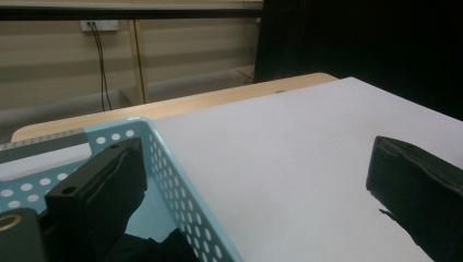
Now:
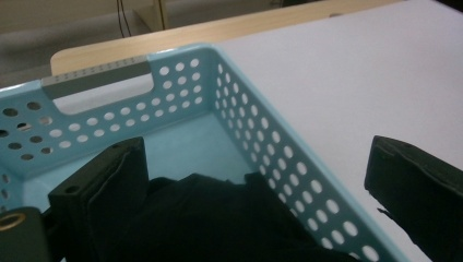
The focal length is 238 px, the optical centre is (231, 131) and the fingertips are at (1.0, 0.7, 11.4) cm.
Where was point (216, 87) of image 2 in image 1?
[151, 154]
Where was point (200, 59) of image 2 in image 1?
[135, 130]
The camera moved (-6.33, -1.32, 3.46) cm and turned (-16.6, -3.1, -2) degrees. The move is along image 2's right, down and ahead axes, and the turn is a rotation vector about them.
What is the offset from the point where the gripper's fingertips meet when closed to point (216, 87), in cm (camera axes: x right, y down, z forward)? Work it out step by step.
In image 1: (151, 154)
Lens distortion: small
Corrected for the turn = (151, 154) rotated by (16.6, 3.1, 2) degrees = (164, 82)
Shift in x = 164 − 216 = -52 px
Pixels from centre = 164 − 231 = -67 px
Depth = (focal length × move right − pixels from centre × move ahead) / shift = (238 × (-6.33) − (-67) × 3.46) / (-52) = (-1506.54 − (-231.82)) / (-52) = -1274.72 / (-52) = 24.5 cm
Right of the camera = (x − centre x) × depth / focal length = (216 − 231) × 24.5 / 238 = -1.5 cm
Down from the camera = (y − centre y) × depth / focal length = (87 − 131) × 24.5 / 238 = -4.5 cm
From the fingertips = (right, down, depth) − fingertips = (-1.5, -4.5, 24.5) − (1.0, 0.7, 11.4) = (-2.5, -5.2, 13.1) cm
Would closing now pinch that exact spot? no
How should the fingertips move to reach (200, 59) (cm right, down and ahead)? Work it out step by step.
In image 1: (135, 130)
Lens distortion: small
Corrected for the turn = (135, 130) rotated by (16.6, 3.1, 2) degrees = (147, 56)
Shift in x = 147 − 200 = -53 px
Pixels from centre = 147 − 231 = -84 px
Depth = (focal length × move right − pixels from centre × move ahead) / shift = (238 × (-6.33) − (-84) × 3.46) / (-53) = (-1506.54 − (-290.64)) / (-53) = -1215.9 / (-53) = 22.9 cm
Right of the camera = (x − centre x) × depth / focal length = (200 − 231) × 22.9 / 238 = -3.0 cm
Down from the camera = (y − centre y) × depth / focal length = (59 − 131) × 22.9 / 238 = -6.9 cm
From the fingertips = (right, down, depth) − fingertips = (-3.0, -6.9, 22.9) − (1.0, 0.7, 11.4) = (-4.0, -7.6, 11.5) cm
Would closing now pinch that exact spot? no
